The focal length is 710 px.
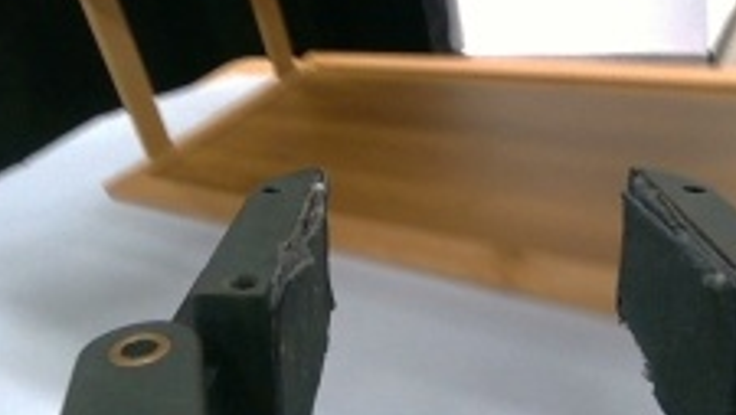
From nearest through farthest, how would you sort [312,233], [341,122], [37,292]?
[312,233], [37,292], [341,122]

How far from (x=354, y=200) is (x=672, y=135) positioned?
0.182 metres

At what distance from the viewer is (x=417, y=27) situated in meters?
1.774

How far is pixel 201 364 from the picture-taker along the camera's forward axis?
68mm

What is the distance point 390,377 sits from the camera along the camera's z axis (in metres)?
0.293

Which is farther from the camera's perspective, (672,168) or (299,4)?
(299,4)

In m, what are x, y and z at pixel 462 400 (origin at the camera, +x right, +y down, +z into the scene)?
(0.037, 0.074, 0.274)

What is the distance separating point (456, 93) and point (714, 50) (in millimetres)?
1723

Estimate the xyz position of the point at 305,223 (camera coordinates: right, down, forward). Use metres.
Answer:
(-0.008, 0.002, 0.092)

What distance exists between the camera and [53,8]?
51.08 inches

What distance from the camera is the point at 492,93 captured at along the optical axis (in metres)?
0.484

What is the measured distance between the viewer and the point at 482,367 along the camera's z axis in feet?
0.934

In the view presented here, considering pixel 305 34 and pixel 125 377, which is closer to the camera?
pixel 125 377

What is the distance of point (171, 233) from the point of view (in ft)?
1.438

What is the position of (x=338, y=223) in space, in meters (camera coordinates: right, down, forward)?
(-0.015, 0.008, 0.385)

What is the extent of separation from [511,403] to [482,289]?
0.223ft

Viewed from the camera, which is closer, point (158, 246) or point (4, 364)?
point (4, 364)

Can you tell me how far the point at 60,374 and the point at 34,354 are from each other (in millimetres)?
29

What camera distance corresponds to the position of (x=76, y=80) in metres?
1.349

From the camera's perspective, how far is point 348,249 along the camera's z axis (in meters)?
0.370

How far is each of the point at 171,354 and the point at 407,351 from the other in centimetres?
24.2

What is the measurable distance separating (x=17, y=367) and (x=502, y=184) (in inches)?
10.32

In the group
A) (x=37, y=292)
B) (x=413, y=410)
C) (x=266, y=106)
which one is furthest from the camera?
(x=266, y=106)
